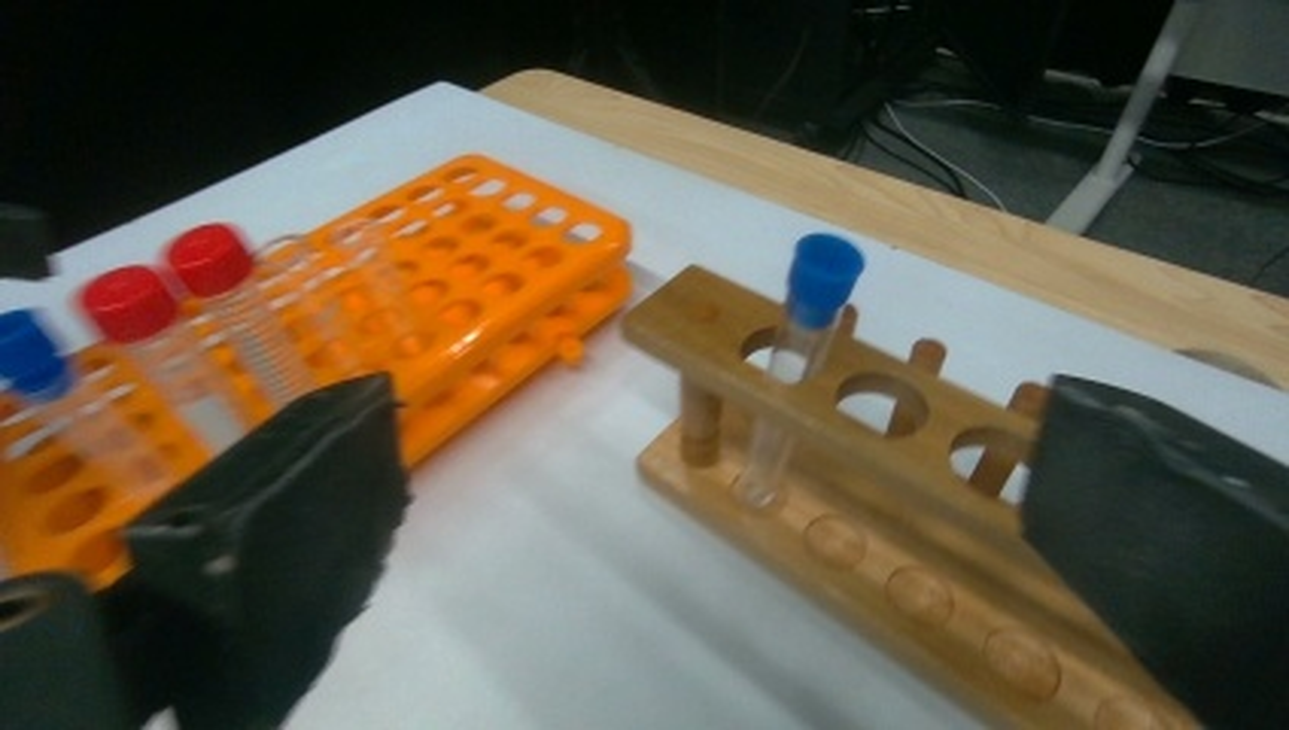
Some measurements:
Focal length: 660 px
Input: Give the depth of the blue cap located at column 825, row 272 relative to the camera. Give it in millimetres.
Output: 149 millimetres
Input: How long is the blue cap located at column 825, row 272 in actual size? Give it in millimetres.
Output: 22 millimetres
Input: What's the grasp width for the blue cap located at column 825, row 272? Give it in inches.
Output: 0.5 inches
